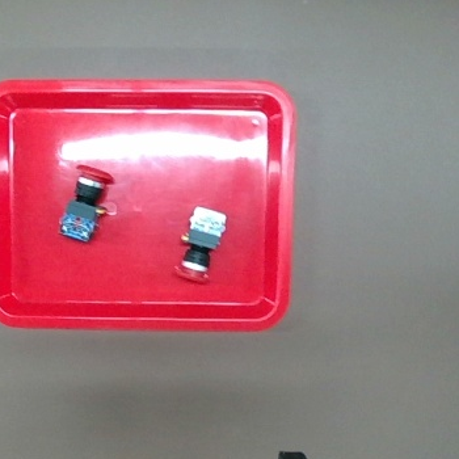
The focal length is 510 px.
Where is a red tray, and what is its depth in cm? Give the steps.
Location: (181, 146)
Endpoints: (138, 80), (138, 328)
Span in pixels = 328 - 80 = 248 px
True span ~ 26.2 cm
Depth = focal length * true span / span in pixels = 510 * 26.2 / 248 = 53.9 cm
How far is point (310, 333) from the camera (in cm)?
57.9
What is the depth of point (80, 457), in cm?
59.9
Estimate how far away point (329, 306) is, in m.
0.576
